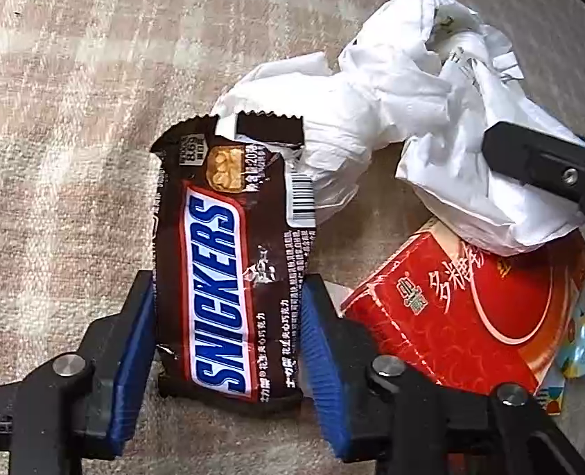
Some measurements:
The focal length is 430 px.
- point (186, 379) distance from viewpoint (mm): 105
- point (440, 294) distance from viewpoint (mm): 134
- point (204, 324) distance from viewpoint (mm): 106
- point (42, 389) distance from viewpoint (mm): 66
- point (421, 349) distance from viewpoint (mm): 123
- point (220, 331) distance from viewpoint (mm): 107
